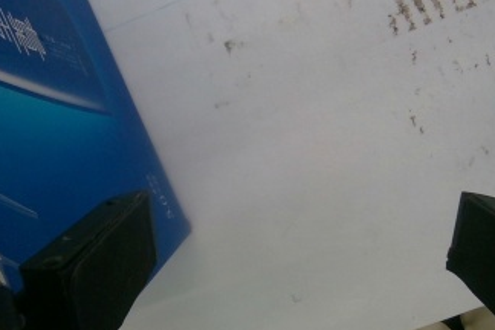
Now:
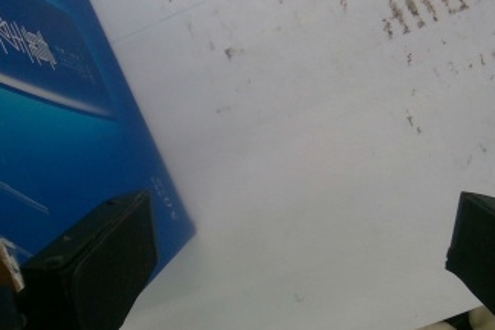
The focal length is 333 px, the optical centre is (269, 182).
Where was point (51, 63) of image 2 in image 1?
[40, 53]
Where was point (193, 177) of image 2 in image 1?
[189, 175]
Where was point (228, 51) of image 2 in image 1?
[227, 43]
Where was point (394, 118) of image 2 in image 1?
[397, 117]
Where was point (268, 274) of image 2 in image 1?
[264, 274]
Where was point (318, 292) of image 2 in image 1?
[315, 293]
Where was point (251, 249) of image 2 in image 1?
[248, 249]
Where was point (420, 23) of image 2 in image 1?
[427, 20]
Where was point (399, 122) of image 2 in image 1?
[402, 122]
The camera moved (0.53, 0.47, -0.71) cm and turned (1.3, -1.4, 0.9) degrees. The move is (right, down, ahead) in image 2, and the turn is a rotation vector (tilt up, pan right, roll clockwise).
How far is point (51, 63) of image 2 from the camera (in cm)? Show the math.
Match in image 1: (40, 53)
Lens distortion: small
With the camera's turn undone = (40, 53) rotated by (-1.3, 1.4, -0.9) degrees = (52, 67)
Disparity in y = 67 - 63 = 4 px, too small to triangulate
Estimated depth ~ 15.8 cm
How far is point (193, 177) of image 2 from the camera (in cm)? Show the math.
Match in image 1: (189, 175)
Lens distortion: small
With the camera's turn undone = (189, 175) rotated by (-1.3, 1.4, -0.9) degrees = (198, 184)
Disparity in y = 184 - 177 = 7 px, too small to triangulate
Estimated depth ~ 25.8 cm
